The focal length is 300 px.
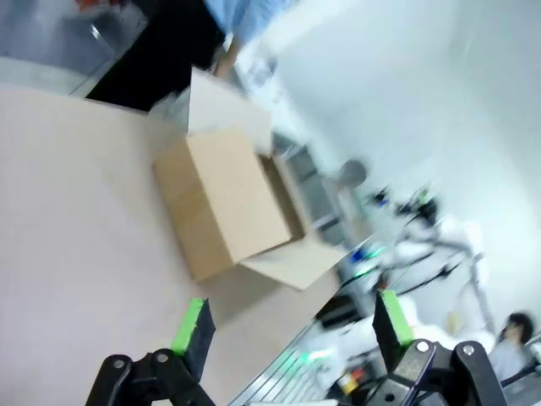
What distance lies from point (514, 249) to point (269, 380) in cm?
321.2

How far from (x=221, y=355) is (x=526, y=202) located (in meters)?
3.485

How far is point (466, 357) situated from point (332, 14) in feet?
7.651

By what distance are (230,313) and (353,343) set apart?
568mm

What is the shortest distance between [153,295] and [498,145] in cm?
349.5

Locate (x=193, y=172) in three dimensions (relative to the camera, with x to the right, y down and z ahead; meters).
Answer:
(-0.146, -0.080, 0.520)

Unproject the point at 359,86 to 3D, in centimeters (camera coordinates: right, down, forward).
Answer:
(85.7, -136.2, 288.5)

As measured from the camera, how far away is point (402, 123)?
120.03 inches

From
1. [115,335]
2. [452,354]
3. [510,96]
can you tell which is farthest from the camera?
[510,96]

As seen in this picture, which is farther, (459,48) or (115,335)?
(459,48)

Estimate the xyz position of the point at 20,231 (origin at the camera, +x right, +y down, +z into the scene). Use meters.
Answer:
(-0.321, 0.016, 0.288)

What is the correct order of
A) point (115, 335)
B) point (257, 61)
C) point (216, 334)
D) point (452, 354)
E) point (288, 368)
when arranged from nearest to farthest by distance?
point (452, 354)
point (115, 335)
point (216, 334)
point (288, 368)
point (257, 61)

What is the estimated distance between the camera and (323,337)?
1.013 meters

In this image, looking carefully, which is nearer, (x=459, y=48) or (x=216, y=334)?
(x=216, y=334)

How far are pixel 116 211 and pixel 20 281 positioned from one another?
0.673ft

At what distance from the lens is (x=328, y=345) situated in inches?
38.60

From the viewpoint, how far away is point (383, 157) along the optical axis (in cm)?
317.6

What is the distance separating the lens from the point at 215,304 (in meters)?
0.555

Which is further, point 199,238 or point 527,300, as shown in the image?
point 527,300

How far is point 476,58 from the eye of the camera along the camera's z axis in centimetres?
238.8

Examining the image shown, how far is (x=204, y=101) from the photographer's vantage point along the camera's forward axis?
0.564 m

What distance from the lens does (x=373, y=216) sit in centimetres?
316.9

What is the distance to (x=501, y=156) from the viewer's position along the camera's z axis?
2.617 m
